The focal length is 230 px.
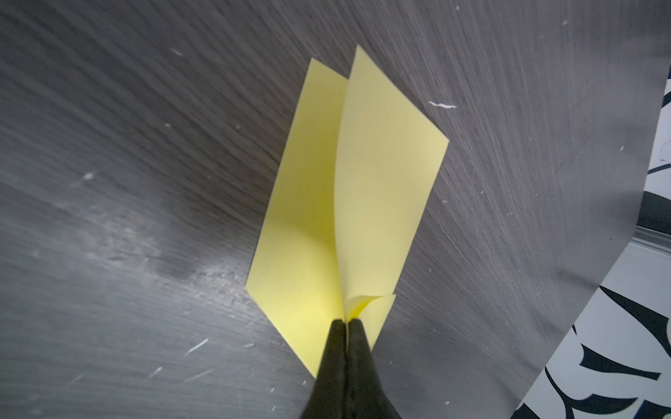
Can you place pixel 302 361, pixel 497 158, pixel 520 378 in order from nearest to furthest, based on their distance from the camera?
pixel 302 361, pixel 497 158, pixel 520 378

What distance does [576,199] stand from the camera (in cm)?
28.9

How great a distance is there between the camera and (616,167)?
33.0 centimetres

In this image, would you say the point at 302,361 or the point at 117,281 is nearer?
the point at 117,281

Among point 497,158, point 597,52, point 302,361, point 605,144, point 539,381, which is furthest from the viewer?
point 539,381

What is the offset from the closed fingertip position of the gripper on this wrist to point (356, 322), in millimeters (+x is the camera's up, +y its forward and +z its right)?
(8, -5, 6)

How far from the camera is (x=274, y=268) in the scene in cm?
11.6

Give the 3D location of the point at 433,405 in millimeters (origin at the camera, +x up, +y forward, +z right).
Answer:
(-222, 271, 106)

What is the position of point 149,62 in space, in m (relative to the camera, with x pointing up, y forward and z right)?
(0.041, 0.073, -0.061)

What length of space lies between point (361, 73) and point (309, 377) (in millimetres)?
173

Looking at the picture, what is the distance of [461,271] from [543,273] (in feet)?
0.658

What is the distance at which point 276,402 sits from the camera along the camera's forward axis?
0.483 ft

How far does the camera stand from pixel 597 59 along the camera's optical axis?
0.208 meters

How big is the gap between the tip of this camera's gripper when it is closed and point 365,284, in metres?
0.057

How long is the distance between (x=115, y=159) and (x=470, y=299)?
0.276 meters

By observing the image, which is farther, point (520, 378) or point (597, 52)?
point (520, 378)

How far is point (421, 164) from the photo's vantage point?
0.464 ft

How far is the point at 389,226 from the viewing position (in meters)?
0.144

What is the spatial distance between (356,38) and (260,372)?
169mm

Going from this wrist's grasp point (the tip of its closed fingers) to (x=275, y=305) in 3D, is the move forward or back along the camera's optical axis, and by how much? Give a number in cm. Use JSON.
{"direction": "forward", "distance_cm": 2.9}

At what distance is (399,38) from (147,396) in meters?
0.193

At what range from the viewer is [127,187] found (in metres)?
0.080

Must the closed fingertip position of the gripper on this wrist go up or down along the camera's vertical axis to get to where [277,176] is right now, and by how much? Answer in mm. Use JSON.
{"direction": "up", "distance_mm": 61}

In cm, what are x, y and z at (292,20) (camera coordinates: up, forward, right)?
(6.4, 8.8, -1.9)

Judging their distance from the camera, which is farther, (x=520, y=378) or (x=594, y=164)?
(x=520, y=378)

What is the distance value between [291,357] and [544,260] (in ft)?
1.092

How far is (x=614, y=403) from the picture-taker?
18.43 inches
